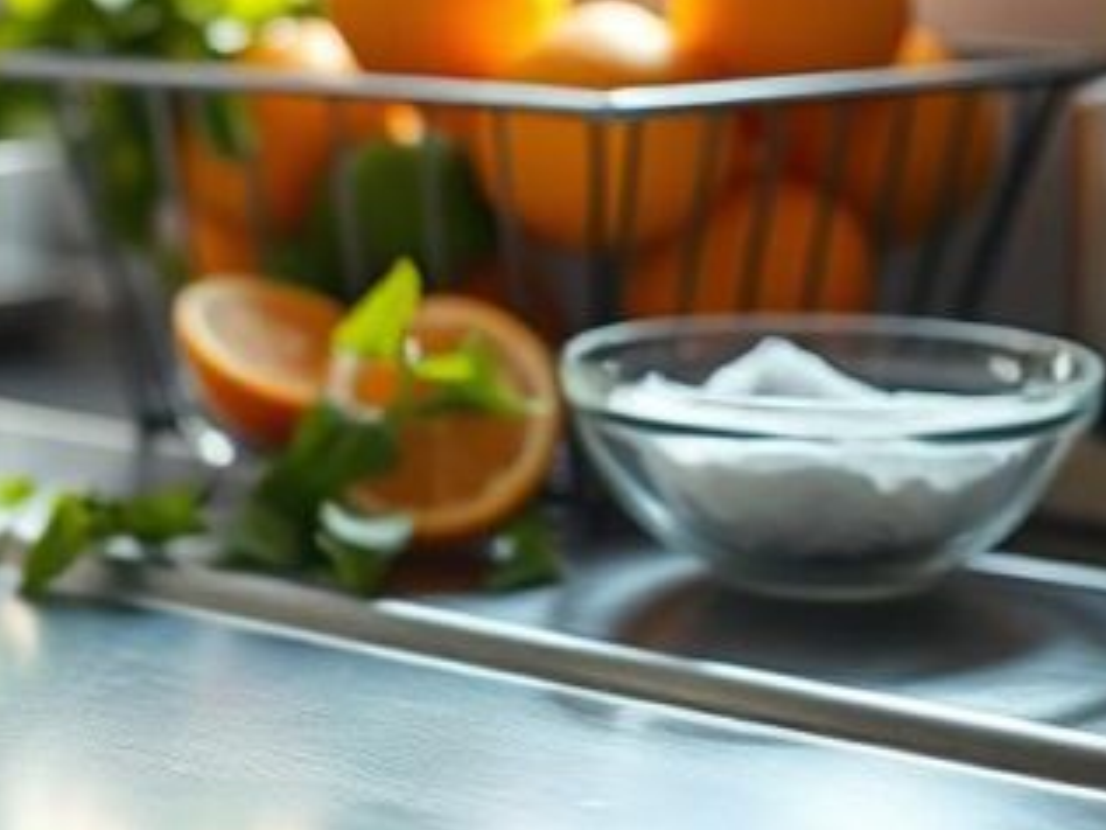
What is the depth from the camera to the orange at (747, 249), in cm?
114.8
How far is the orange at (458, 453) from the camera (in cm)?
104.1
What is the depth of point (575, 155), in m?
1.13
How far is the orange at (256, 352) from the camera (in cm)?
112.4
